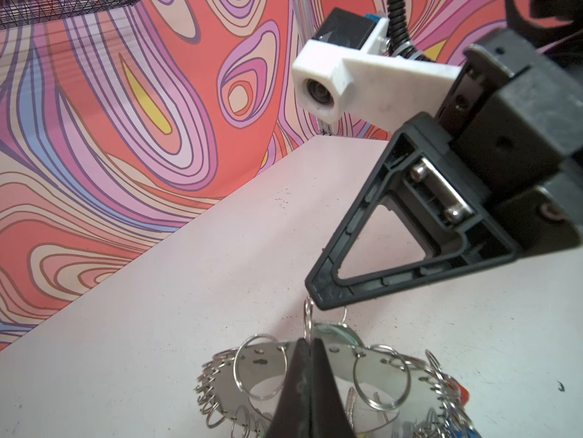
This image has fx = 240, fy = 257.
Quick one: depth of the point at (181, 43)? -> 0.541 metres
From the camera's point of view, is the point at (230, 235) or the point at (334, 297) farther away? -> the point at (230, 235)
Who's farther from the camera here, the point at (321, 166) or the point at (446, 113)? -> the point at (321, 166)
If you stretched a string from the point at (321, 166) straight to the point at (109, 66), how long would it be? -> 0.466 metres
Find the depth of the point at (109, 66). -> 0.486 metres
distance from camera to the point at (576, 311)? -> 0.223 metres
